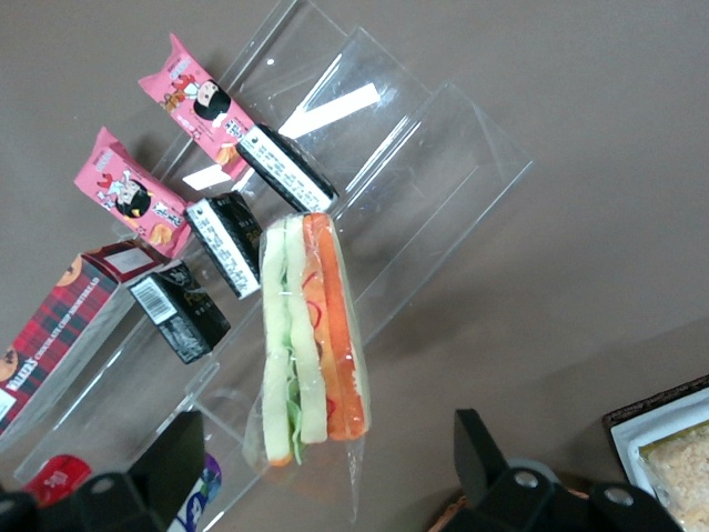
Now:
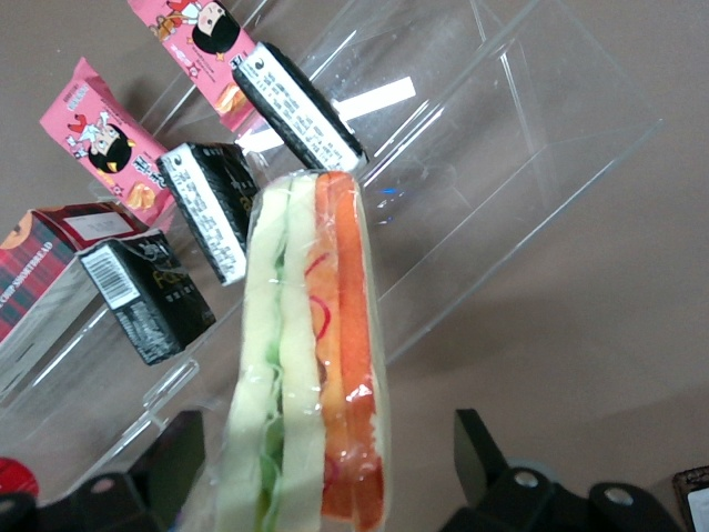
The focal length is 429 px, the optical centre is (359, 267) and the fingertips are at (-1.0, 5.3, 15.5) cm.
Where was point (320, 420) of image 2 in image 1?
[320, 376]
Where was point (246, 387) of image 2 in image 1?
[273, 361]
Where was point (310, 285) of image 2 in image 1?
[306, 294]
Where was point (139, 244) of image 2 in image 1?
[170, 274]
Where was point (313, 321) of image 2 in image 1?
[310, 317]
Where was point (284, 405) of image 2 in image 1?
[297, 370]
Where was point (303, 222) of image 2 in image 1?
[297, 251]
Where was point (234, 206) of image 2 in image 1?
[243, 240]
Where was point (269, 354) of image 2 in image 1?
[284, 340]
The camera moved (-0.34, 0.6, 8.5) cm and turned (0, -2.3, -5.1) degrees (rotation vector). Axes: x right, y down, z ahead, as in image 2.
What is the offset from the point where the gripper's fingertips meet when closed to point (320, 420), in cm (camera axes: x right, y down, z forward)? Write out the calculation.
In image 1: (320, 376)
Lens distortion: small
Corrected for the turn = (320, 376) rotated by (0, 2.3, 5.1) degrees = (328, 373)
Shift in y = 373 - 420 = -47 px
Pixels from centre = 373 - 267 = 106 px
Depth = (focal length * move down - pixels from centre * move ahead) / shift = (429 * 0.6 - 106 * 8.5) / (-47) = (257.4 - 901) / (-47) = -643.6 / (-47) = 13.7 cm
Right of the camera = (x - centre x) * depth / focal length = (320 - 359) * 13.7 / 429 = -1.2 cm
Down from the camera = (y - centre y) * depth / focal length = (420 - 267) * 13.7 / 429 = 4.9 cm
Offset = (right, down, depth) - fingertips = (-1.2, 4.9, 13.7) - (-1.0, 5.3, 15.5) = (-0.2, -0.4, -1.8) cm
If I closed now, would that point be between the fingertips? yes
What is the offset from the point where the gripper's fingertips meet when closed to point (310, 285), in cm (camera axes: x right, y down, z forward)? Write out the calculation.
In image 1: (306, 294)
Lens distortion: small
Corrected for the turn = (306, 294) rotated by (0, 2.3, 5.1) degrees = (321, 290)
Shift in x = 321 - 310 = 11 px
Pixels from centre = 321 - 359 = -38 px
Depth = (focal length * move right - pixels from centre * move ahead) / shift = (429 * (-0.34) - (-38) * 8.5) / 11 = (-145.86 - (-323)) / 11 = 177.14 / 11 = 16.1 cm
Right of the camera = (x - centre x) * depth / focal length = (310 - 359) * 16.1 / 429 = -1.8 cm
Down from the camera = (y - centre y) * depth / focal length = (285 - 267) * 16.1 / 429 = 0.7 cm
Offset = (right, down, depth) - fingertips = (-1.8, 0.7, 16.1) - (-1.0, 5.3, 15.5) = (-0.8, -4.6, 0.6) cm
If I closed now, would that point be between the fingertips? no
